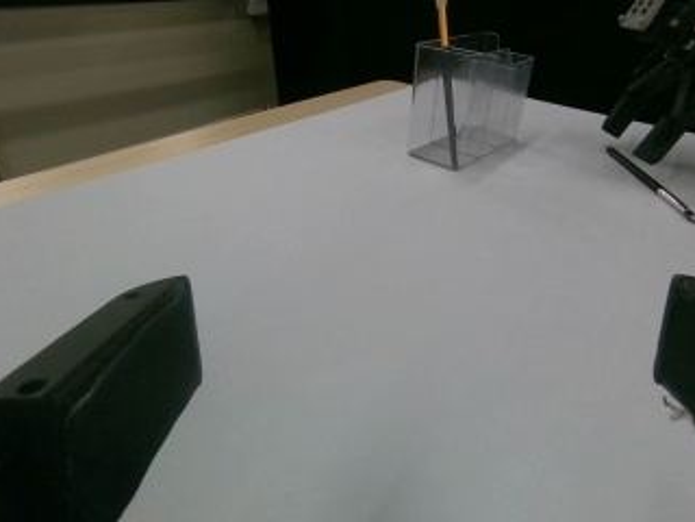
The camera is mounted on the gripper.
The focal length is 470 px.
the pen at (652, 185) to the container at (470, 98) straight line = 185 millimetres
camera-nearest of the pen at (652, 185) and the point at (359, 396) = The point at (359, 396)
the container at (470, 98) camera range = 394 millimetres
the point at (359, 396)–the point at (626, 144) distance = 456 millimetres
